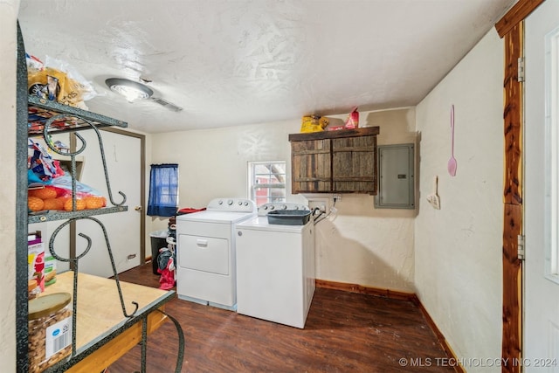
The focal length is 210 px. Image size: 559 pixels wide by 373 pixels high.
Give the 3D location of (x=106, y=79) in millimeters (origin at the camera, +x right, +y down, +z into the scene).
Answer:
(-1395, -864, 1650)

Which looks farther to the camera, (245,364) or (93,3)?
(245,364)

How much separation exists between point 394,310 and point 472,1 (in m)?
2.55

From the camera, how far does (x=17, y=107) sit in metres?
0.45

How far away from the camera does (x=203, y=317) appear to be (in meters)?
2.14

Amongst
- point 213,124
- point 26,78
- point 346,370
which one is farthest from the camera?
point 213,124

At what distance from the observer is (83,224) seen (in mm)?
2713

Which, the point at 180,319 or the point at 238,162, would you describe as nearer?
the point at 180,319

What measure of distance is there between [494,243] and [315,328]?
5.12ft

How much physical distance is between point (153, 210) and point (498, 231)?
160 inches

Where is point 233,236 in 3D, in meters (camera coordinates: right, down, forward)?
(-0.51, 0.55, 2.26)

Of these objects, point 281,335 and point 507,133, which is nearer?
point 507,133

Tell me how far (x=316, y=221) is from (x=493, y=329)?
68.2 inches

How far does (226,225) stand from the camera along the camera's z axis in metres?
2.25

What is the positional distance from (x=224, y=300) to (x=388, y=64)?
8.76 ft

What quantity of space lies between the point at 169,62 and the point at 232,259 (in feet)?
6.15

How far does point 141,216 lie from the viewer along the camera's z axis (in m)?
3.40

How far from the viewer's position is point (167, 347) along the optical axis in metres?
1.77

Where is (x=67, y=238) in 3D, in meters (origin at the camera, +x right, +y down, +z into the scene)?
(-2.65, 0.64, 2.56)

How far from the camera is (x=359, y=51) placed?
1.34 metres

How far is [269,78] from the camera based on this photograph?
168 centimetres

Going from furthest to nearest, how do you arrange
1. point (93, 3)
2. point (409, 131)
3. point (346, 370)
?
point (409, 131) → point (346, 370) → point (93, 3)

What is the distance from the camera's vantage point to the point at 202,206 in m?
3.28
